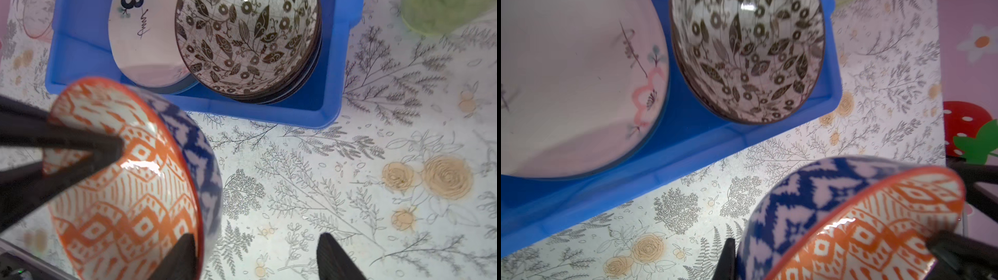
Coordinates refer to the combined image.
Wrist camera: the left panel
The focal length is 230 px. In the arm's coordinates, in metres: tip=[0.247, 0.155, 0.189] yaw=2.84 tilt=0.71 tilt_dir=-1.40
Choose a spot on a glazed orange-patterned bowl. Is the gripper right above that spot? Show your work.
Glazed orange-patterned bowl: at (132, 213)
Spot straight below the gripper: (311, 190)
Offset right in the image: about -0.103 m
Offset up in the image: about -0.001 m
Image right, in the arm's axes = (cos(yaw), sin(yaw)) = (cos(2.84), sin(2.84)) = (-0.955, 0.297)
Image up, in the arm's axes = (-sin(yaw), cos(yaw)) = (-0.297, -0.955)
Move = offset right * image right + offset up * image up = -0.103 * (-0.955, 0.297) + (-0.001) * (-0.297, -0.955) = (0.099, -0.030) m
New position = tip + move = (0.247, 0.155) + (0.099, -0.030) = (0.346, 0.125) m
Length of the move = sqrt(0.099^2 + (-0.030)^2) = 0.103 m
Lined up (within 0.02 m)? 0.103 >= 0.02, so no
